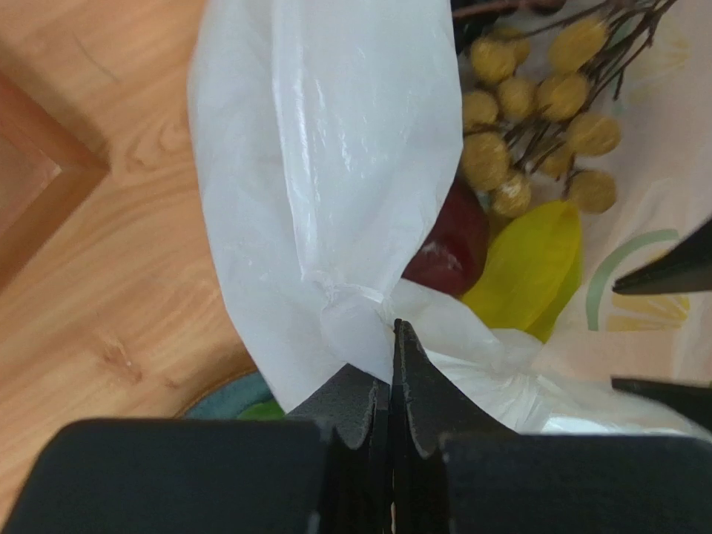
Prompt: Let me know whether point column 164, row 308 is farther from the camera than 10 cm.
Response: yes

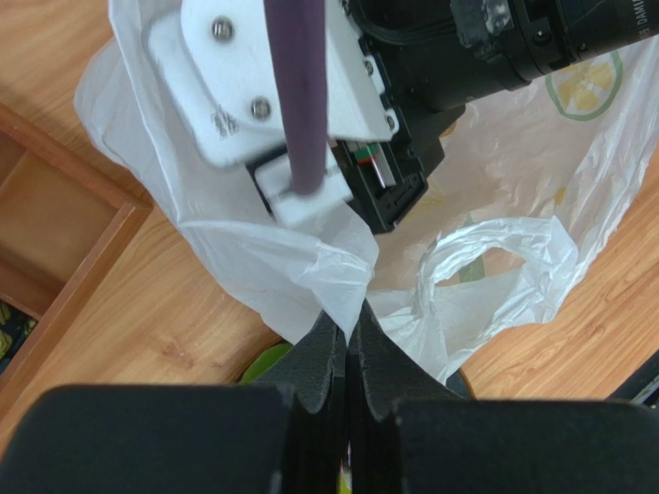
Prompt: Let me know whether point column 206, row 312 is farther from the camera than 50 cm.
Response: no

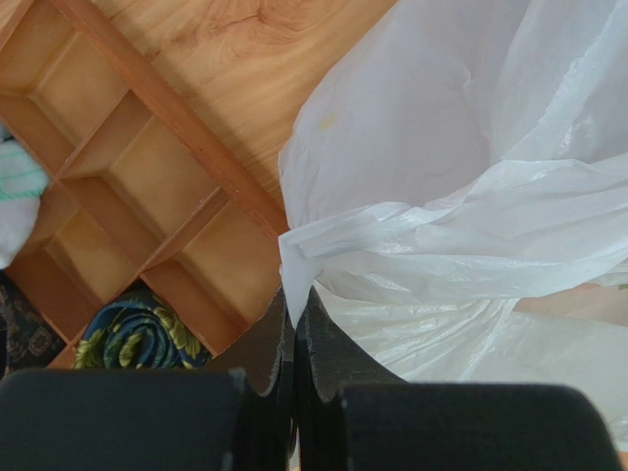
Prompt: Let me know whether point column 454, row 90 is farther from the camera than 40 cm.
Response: no

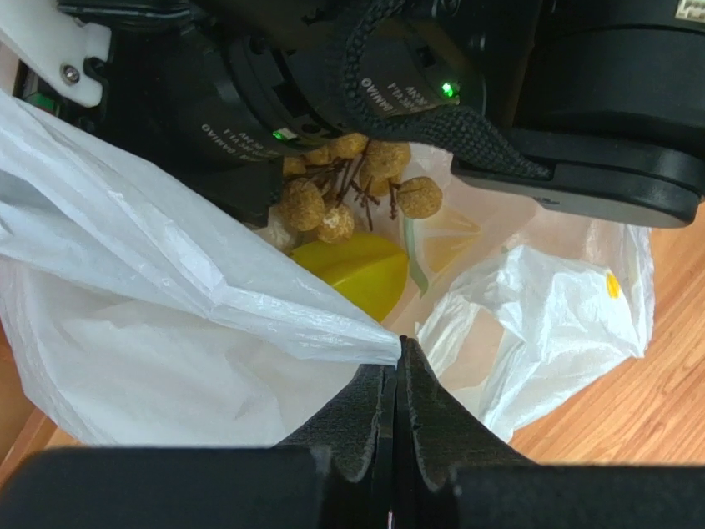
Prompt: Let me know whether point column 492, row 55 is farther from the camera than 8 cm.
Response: yes

